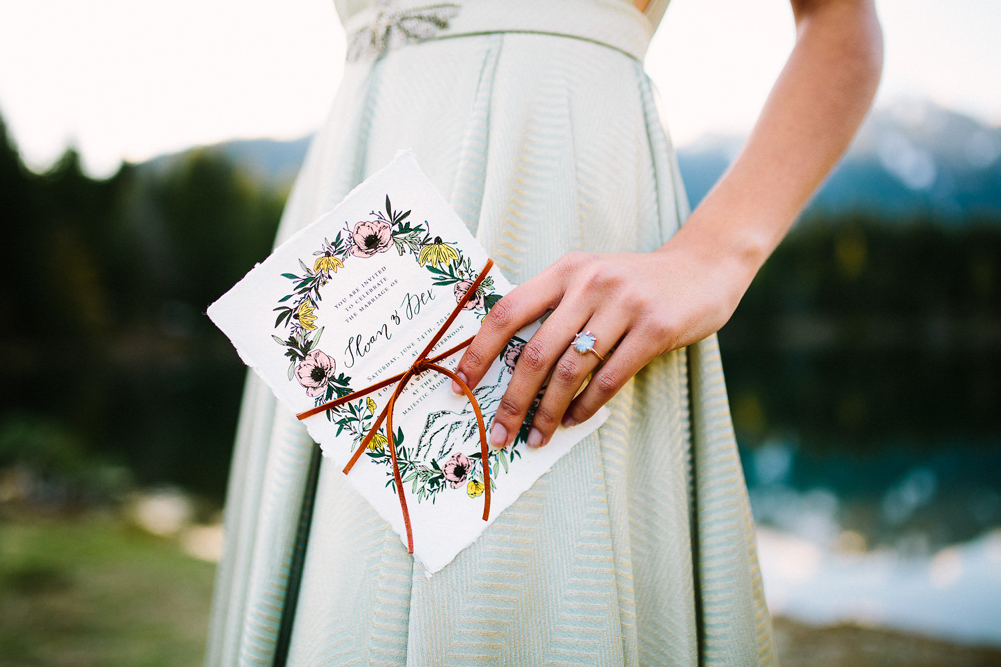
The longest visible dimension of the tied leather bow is 15 cm.
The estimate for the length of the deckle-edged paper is 18 cm.
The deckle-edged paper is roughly 13 cm across.
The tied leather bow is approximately 10 cm in width.
